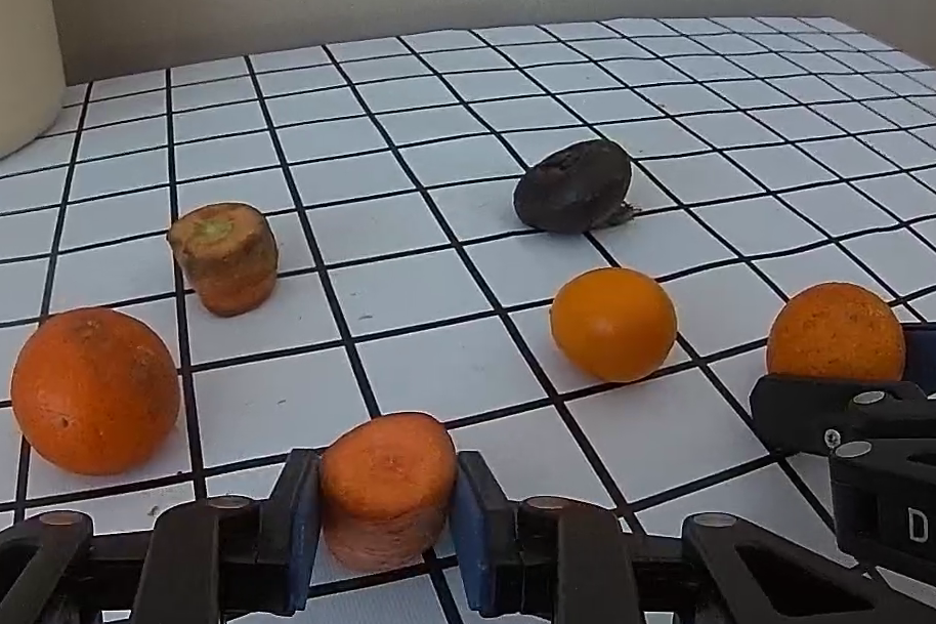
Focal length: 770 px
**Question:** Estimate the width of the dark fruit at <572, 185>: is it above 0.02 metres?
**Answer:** Yes

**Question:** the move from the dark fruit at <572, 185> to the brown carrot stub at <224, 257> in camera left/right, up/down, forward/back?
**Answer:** Left by 0.110 metres, down by 0.025 metres, back by 0.030 metres

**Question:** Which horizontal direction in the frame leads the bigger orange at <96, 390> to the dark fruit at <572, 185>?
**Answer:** Right

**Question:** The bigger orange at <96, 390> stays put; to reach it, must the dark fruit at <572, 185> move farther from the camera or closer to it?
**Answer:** Closer

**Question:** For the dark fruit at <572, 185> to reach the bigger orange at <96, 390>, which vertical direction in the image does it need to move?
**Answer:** Down

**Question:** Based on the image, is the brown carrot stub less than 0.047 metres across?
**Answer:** Yes

